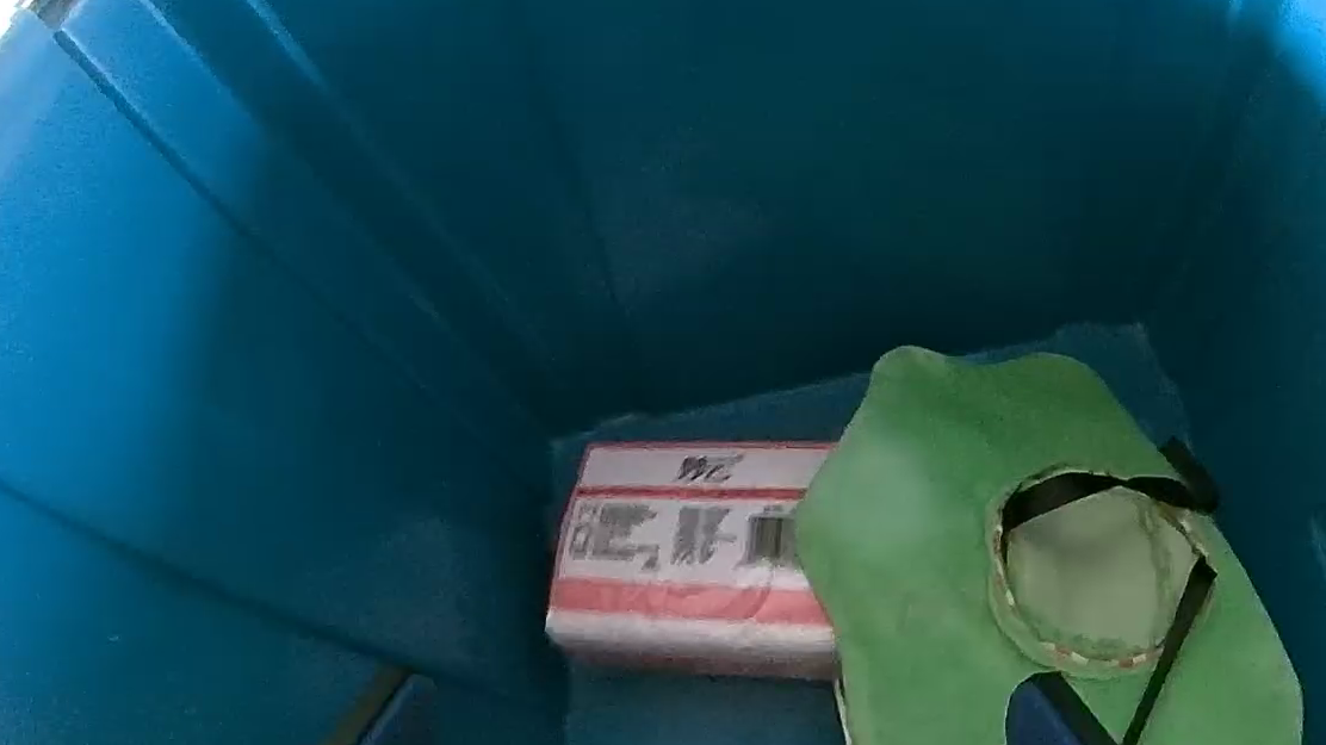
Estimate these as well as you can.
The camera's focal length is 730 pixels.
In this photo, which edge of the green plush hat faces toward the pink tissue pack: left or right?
left

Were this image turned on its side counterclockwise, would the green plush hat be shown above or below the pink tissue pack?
above

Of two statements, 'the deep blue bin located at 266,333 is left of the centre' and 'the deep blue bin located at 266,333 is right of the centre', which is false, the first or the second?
the second

